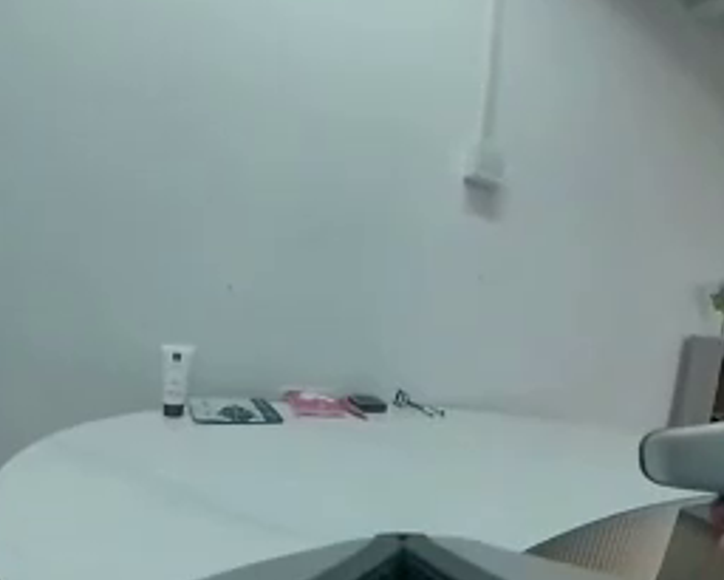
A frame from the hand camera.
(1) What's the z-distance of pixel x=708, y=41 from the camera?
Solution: 1394 mm
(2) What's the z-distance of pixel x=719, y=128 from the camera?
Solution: 1408 mm
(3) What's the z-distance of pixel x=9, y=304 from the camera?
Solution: 647 mm
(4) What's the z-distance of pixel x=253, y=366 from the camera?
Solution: 804 mm
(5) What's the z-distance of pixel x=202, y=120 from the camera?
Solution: 761 mm
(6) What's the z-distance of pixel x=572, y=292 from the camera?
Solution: 1094 mm
